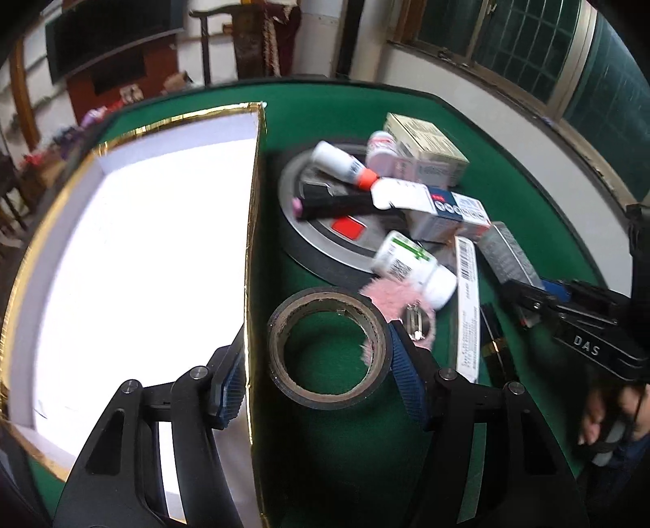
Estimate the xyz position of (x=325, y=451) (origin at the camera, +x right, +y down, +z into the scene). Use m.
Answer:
(0.002, 0.103, 0.113)

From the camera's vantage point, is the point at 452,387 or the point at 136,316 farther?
the point at 136,316

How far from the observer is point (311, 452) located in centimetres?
11.2

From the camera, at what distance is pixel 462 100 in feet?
3.49

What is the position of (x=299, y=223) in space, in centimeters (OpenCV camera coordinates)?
(-1.8, -3.4, 19.9)

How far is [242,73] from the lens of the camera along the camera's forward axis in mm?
782

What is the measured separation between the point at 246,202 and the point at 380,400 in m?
0.16

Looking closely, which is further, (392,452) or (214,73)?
(214,73)

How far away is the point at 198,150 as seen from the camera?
20.4cm

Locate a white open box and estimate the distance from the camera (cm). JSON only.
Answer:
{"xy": [134, 260], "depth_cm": 14.3}

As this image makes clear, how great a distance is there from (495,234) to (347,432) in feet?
0.60

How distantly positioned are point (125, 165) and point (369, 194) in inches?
10.02

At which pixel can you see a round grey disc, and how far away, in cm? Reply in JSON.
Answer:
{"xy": [325, 239], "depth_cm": 19.3}

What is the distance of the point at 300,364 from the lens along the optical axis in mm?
141

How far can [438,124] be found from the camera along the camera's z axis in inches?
16.20

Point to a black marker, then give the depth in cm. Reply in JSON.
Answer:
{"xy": [337, 203], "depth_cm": 19.9}

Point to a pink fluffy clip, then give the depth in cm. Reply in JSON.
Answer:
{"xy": [390, 296], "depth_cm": 14.3}

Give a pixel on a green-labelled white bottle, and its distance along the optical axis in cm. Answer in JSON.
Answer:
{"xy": [414, 264], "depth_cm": 15.4}

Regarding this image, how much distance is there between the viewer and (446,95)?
114.8cm

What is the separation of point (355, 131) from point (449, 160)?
0.14 meters

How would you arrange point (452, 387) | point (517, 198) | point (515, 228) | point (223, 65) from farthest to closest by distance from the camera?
point (223, 65)
point (517, 198)
point (515, 228)
point (452, 387)

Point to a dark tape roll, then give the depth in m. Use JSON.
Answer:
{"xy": [329, 349], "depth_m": 0.149}

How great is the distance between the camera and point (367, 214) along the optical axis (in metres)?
0.21
